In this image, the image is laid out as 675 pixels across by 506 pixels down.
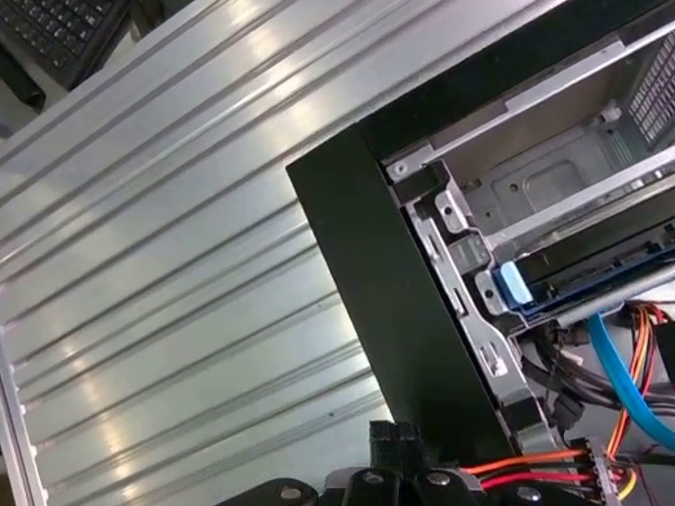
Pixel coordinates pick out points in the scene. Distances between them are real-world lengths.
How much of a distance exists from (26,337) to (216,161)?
256 mm

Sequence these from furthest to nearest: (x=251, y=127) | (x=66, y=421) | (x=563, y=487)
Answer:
(x=66, y=421) > (x=251, y=127) > (x=563, y=487)

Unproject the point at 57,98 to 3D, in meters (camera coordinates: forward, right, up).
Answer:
(0.618, -0.336, 0.186)

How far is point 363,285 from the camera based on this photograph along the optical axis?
196mm

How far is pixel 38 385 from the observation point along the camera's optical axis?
0.48m

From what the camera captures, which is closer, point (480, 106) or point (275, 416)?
point (480, 106)

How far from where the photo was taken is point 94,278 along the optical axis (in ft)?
1.54

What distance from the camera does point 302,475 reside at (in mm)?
382

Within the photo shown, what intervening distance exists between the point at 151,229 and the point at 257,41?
185 mm

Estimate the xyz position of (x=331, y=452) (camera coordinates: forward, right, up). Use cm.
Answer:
(37.7, -0.4, -14.6)

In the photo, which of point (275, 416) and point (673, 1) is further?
point (275, 416)

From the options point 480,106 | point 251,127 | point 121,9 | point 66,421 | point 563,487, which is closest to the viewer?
point 563,487

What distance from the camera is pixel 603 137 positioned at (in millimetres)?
326

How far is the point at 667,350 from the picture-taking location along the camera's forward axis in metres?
0.12

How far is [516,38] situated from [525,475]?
0.15m

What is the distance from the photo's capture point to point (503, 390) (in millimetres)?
180

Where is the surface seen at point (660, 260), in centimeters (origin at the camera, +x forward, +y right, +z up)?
(18.4, 12.0, -0.3)

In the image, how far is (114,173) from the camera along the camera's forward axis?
47.2 cm

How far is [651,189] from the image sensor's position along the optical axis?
18.5 centimetres

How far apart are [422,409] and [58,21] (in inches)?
25.51

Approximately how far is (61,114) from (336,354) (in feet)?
1.18

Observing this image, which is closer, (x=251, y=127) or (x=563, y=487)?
(x=563, y=487)

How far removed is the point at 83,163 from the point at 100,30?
0.20 metres
